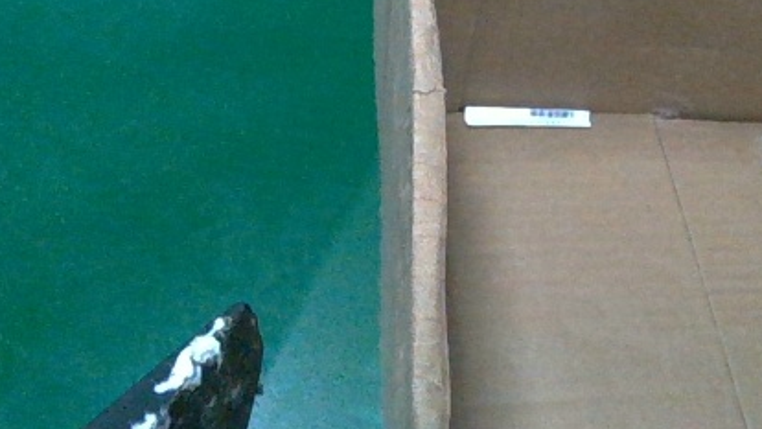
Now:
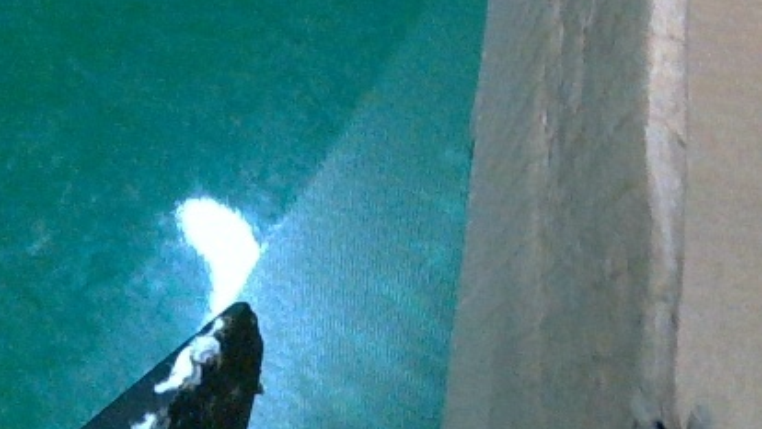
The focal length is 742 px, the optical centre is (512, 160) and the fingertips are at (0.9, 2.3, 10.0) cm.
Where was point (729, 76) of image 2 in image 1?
[605, 251]
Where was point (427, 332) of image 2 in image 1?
out of view
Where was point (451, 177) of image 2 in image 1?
[373, 389]
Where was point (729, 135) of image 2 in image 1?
[614, 303]
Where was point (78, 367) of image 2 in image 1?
out of view
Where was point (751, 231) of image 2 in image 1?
[648, 387]
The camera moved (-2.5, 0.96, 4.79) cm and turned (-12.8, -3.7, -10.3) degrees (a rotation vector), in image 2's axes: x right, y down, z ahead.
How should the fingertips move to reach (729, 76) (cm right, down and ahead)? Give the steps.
Match in image 1: (605, 251)
Lens distortion: small
With the camera's turn undone = (605, 251) rotated by (12.8, 3.7, 10.3) degrees = (651, 105)
Parallax in x = 651 − 729 = -78 px
Pixels from centre = 651 − 512 = 139 px
Depth = (focal length × move right − pixels from centre × move ahead) ÷ parallax = (742 × (-2.5) − 139 × 4.79) ÷ (-78) = (-1855 − 665.81) ÷ (-78) = -2520.81 ÷ (-78) = 32.3 cm
Right of the camera = (x − centre x) × depth ÷ focal length = (729 − 512) × 32.3 ÷ 742 = 9.4 cm
Down from the camera = (y − centre y) × depth ÷ focal length = (76 − 160) × 32.3 ÷ 742 = -3.7 cm
Offset = (right, down, depth) − fingertips = (9.4, -3.7, 32.3) − (0.9, 2.3, 10.0) = (8.5, -6.0, 22.3) cm
Between the fingers? no
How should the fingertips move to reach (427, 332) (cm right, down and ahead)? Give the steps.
Match in image 1: out of view, so can't triangulate
Depth ≈ 26.6 cm
Right of the camera = (x − centre x) × depth ÷ focal length = (427 − 512) × 26.6 ÷ 742 = -3.0 cm
Down from the camera = (y − centre y) × depth ÷ focal length = (332 − 160) × 26.6 ÷ 742 = 6.2 cm
Offset = (right, down, depth) − fingertips = (-3.0, 6.2, 26.6) − (0.9, 2.3, 10.0) = (-3.9, 3.9, 16.6) cm
Between the fingers? no
